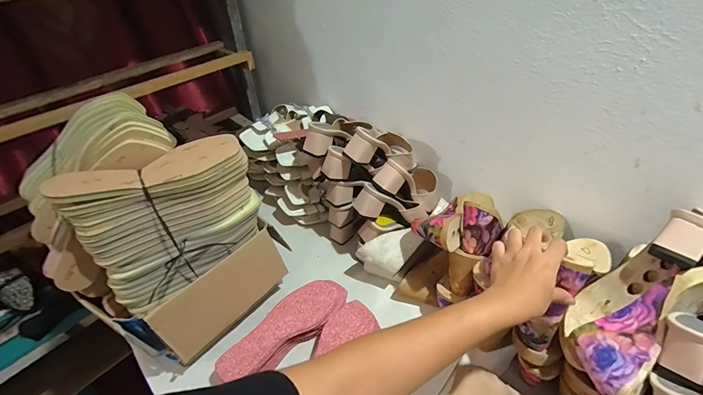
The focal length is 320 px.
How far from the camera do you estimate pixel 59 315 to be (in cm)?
79.4

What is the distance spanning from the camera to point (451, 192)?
2.536 feet

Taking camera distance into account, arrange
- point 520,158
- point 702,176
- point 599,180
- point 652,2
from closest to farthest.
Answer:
point 652,2 → point 702,176 → point 599,180 → point 520,158

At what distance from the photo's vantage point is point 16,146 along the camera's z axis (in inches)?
34.77

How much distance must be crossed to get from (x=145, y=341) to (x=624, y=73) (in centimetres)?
80.8

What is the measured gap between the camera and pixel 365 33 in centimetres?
78.4

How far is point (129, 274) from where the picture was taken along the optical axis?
474 mm

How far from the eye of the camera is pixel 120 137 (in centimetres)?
44.1

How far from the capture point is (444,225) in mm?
542

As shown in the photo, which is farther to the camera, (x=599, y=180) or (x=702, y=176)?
(x=599, y=180)

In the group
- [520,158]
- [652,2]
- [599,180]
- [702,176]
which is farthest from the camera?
[520,158]

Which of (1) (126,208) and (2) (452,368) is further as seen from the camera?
(2) (452,368)

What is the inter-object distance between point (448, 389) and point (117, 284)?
0.558 meters

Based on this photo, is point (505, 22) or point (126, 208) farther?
point (505, 22)

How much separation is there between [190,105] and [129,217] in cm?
78.3

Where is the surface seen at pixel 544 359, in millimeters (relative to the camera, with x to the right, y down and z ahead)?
(294, 248, 493)

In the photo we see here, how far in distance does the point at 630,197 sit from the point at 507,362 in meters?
0.353

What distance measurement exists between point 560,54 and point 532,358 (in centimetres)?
46.3

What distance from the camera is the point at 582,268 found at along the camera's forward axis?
39.8cm

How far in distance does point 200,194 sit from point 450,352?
1.264ft

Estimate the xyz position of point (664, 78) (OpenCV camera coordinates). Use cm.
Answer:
(40.4, -15.4, 41.8)

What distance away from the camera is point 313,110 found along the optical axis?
2.952ft

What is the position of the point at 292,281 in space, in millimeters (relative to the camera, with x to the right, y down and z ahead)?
(-130, 188, 720)
